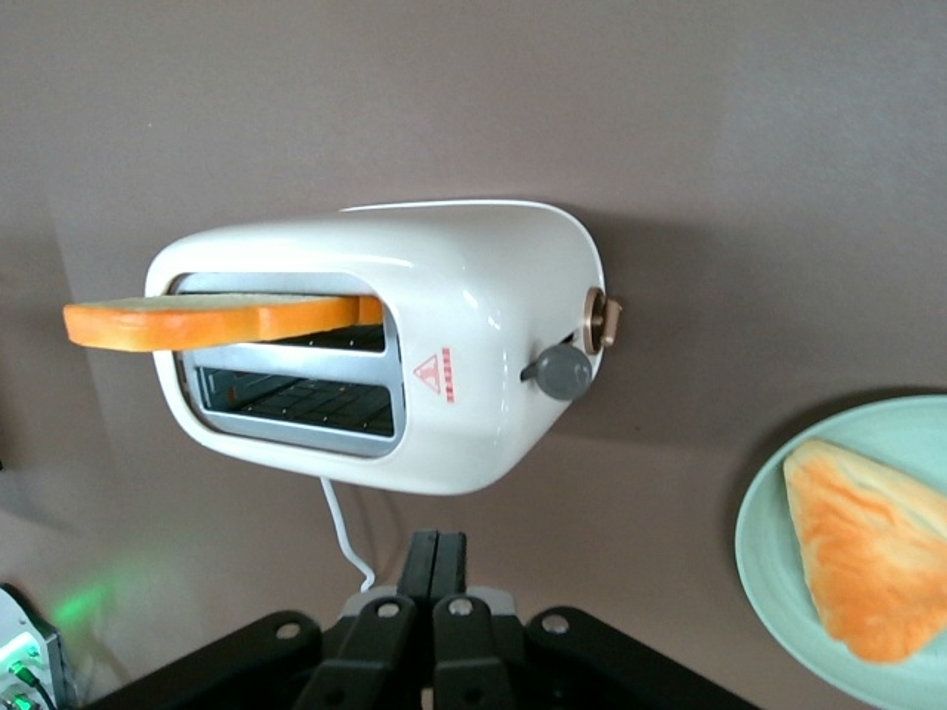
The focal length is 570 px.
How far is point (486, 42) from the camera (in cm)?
35.2
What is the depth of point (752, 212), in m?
0.317
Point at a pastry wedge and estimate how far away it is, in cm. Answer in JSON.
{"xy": [870, 571], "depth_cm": 29.5}
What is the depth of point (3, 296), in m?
0.658
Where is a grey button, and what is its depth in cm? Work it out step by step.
Location: (564, 372)
Edge pixels: (538, 356), (588, 388)
Size in pixels = √((588 − 538)² + (388 − 356)²) = 59 px
Real size ≈ 2.4 cm
Distance from the camera = focal length × real size ÷ size in pixels = 570 × 2.4 ÷ 59 = 23.2 cm
